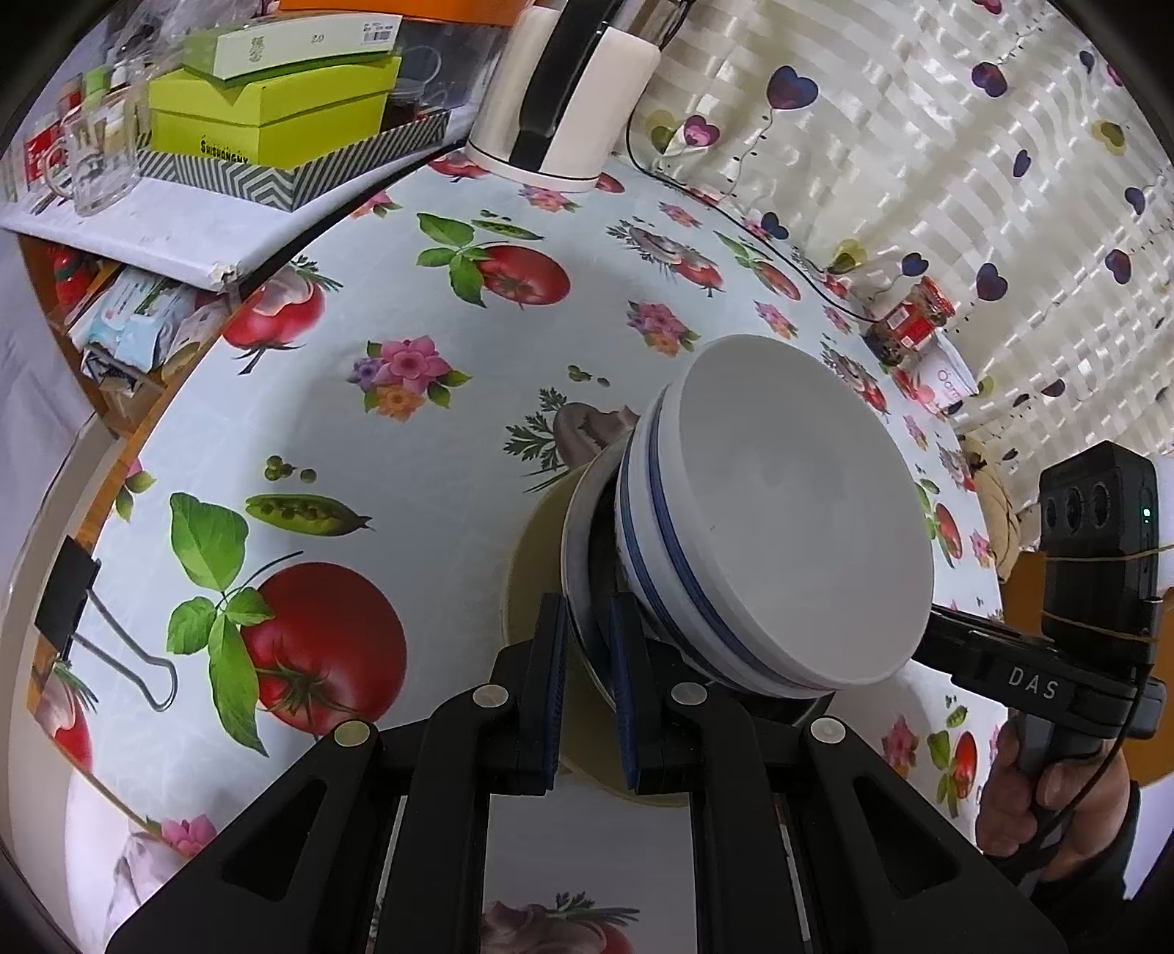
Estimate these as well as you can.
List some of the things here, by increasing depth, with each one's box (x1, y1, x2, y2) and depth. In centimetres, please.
beige plate: [501, 467, 688, 807], 13.3 cm
glass jar: [864, 277, 955, 367], 44.1 cm
white plastic cup: [914, 331, 978, 412], 46.2 cm

